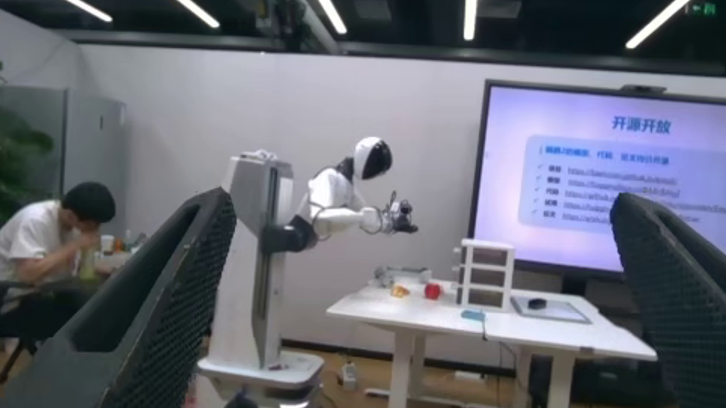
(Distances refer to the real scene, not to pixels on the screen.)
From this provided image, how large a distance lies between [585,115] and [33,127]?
136.98 inches

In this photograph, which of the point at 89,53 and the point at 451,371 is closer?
the point at 451,371

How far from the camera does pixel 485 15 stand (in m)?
6.087

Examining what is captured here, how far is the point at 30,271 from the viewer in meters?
2.178

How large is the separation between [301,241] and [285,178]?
1.184 feet

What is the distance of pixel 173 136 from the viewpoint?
3.799 m

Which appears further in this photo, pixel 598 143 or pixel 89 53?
pixel 89 53

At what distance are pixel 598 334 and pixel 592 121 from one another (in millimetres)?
1581

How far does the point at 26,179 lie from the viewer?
10.065ft

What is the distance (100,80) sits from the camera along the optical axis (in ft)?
12.870

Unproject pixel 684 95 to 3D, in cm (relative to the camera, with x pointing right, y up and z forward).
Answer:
(189.5, 63.9, 280.0)

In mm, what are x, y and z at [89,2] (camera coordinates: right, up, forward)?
(-3273, 2417, 6108)

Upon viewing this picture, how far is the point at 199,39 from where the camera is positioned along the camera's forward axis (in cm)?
624.2

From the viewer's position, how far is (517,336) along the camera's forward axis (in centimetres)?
171.1

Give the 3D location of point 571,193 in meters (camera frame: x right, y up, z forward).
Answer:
(1.287, 0.065, 2.954)

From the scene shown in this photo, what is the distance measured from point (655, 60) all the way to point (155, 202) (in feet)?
17.529

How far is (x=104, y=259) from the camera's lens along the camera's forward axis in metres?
3.298

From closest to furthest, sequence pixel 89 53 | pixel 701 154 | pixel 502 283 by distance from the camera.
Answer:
pixel 502 283, pixel 701 154, pixel 89 53

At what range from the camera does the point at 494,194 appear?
10.041ft

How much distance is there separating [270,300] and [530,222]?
1.661 metres

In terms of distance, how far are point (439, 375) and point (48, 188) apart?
2.847 m

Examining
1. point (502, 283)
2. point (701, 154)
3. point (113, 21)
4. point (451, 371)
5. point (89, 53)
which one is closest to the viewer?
point (502, 283)

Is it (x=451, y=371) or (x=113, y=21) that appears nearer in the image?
(x=451, y=371)
